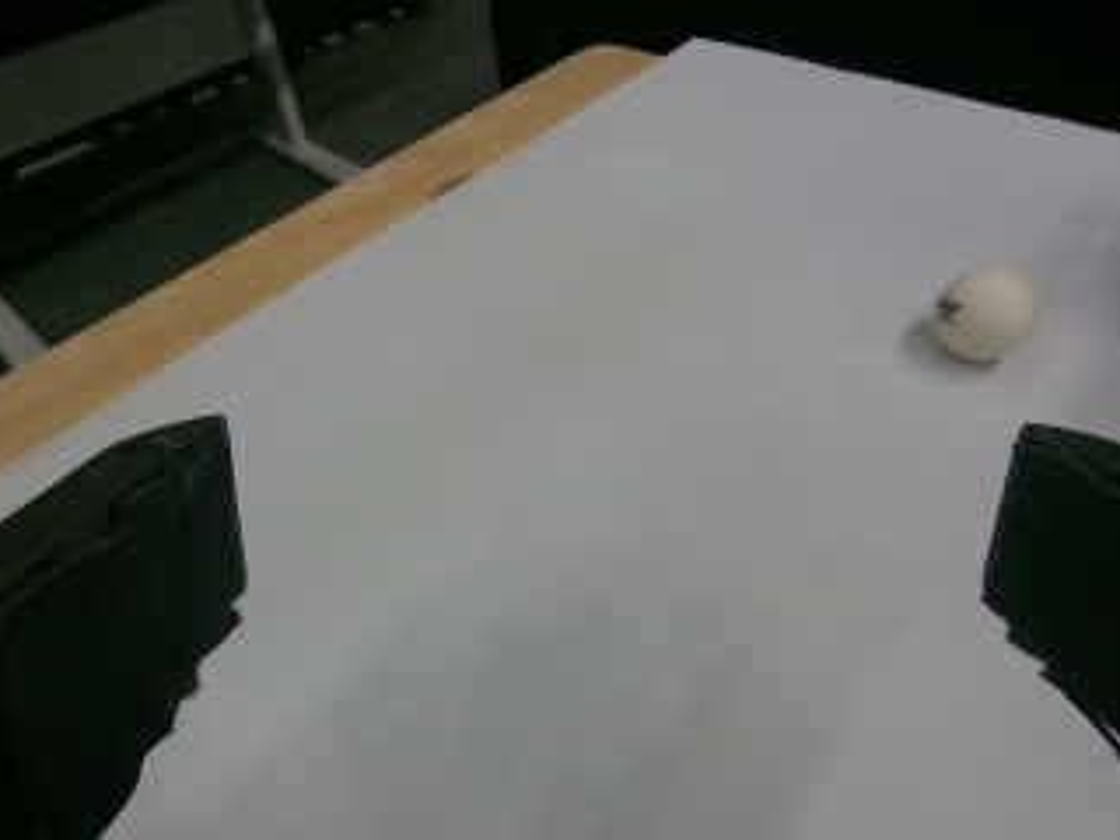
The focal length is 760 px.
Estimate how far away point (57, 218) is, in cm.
174.6
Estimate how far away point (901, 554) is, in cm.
27.6
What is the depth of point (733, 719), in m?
0.240
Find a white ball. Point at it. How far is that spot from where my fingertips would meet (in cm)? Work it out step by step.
Where the fingertips would meet: at (607, 470), depth ≈ 11.4 cm
White ball: at (988, 306), depth ≈ 31.4 cm
Ahead = object depth - fingertip depth = 31.4 - 11.4 = 20.0 cm
Right of the fingertips ≈ 17.6 cm
Down from the fingertips ≈ -5.5 cm
Distance = √(ahead² + right² + down²) = √(20.0² + 17.6² + (-5.5)²) = 27.2 cm
